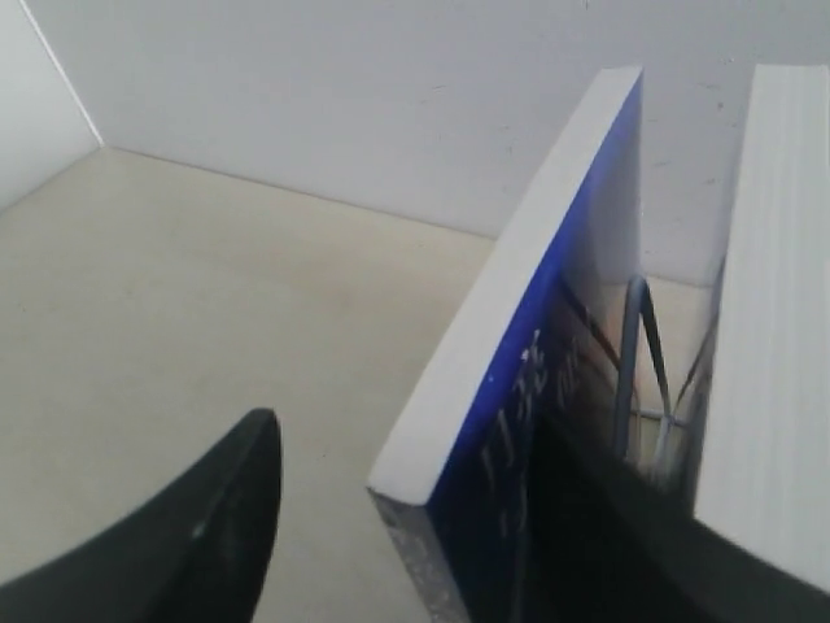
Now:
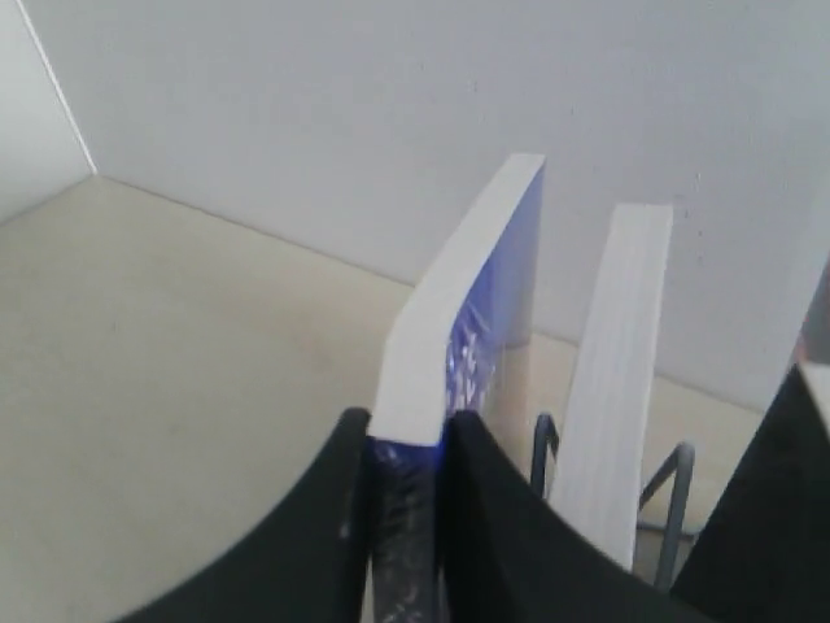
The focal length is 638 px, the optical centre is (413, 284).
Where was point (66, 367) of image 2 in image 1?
[91, 339]
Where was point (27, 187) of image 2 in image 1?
[35, 165]
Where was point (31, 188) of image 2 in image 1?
[40, 166]
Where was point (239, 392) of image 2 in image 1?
[265, 347]
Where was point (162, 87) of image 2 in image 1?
[155, 43]
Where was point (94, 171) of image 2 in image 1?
[101, 143]
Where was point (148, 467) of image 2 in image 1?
[181, 429]
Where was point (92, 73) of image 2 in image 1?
[84, 38]
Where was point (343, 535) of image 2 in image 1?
on the gripper
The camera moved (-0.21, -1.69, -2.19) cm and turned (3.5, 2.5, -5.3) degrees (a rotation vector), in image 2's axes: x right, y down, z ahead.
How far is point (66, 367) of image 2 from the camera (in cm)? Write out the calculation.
In image 1: (91, 339)
Lens distortion: small
Corrected for the turn = (91, 339) rotated by (-3.5, -2.5, 5.3) degrees = (48, 348)
Parallax in y = 348 − 367 = -19 px
Pixels from centre = 348 − 284 = 64 px
Depth = (focal length × move down − pixels from centre × move ahead) ÷ parallax = (638 × (-1.69) − 64 × (-2.19)) ÷ (-19) = (-1078.22 − (-140.16)) ÷ (-19) = -938.06 ÷ (-19) = 49.4 cm
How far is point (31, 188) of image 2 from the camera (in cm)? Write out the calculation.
In image 1: (40, 166)
Lens distortion: small
Corrected for the turn = (40, 166) rotated by (-3.5, -2.5, 5.3) degrees = (17, 168)
Parallax in y = 168 − 188 = -20 px
Pixels from centre = 168 − 284 = -116 px
Depth = (focal length × move down − pixels from centre × move ahead) ÷ parallax = (638 × (-1.69) − (-116) × (-2.19)) ÷ (-20) = (-1078.22 − 254.04) ÷ (-20) = -1332.26 ÷ (-20) = 66.6 cm
